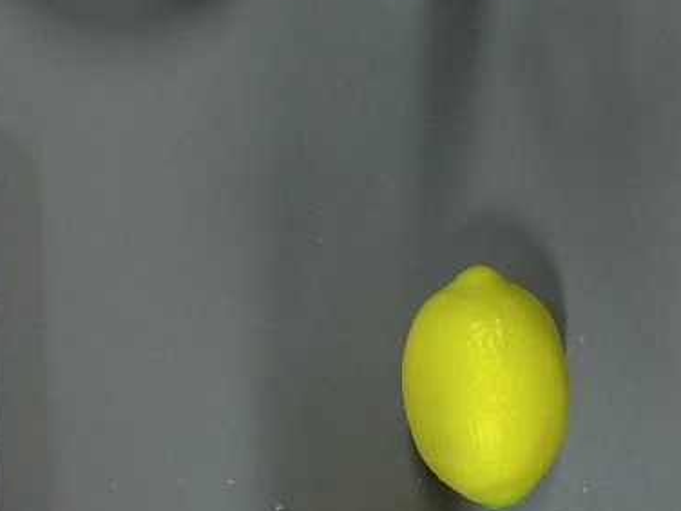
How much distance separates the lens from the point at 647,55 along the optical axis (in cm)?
33.9

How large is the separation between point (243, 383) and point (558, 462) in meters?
0.14

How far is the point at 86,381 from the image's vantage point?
0.40 meters

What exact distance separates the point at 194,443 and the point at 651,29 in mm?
269

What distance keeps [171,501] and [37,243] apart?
0.435ft

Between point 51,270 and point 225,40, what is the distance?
0.13m

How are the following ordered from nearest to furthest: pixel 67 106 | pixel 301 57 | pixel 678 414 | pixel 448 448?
pixel 448 448, pixel 678 414, pixel 301 57, pixel 67 106

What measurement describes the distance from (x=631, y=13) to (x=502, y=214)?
10.0 centimetres

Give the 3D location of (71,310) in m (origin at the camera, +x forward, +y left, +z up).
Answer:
(0.399, 0.122, -0.025)

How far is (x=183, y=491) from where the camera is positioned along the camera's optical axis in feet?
1.28

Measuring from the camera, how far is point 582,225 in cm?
34.7

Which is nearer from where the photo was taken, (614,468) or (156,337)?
(614,468)

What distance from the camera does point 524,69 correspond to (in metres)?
0.35

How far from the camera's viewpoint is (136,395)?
39.3cm

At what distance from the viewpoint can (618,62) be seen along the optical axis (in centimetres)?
34.1

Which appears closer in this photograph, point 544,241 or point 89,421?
point 544,241

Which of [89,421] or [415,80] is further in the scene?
[89,421]

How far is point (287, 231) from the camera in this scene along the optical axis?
37.5 centimetres

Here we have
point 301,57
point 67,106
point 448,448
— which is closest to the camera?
point 448,448

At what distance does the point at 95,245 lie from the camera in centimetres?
39.5

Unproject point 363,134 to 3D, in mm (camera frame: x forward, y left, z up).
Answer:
(366, -10, 53)

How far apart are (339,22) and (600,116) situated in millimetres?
121

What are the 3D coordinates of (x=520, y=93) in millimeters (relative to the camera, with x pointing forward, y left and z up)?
(351, -77, 69)
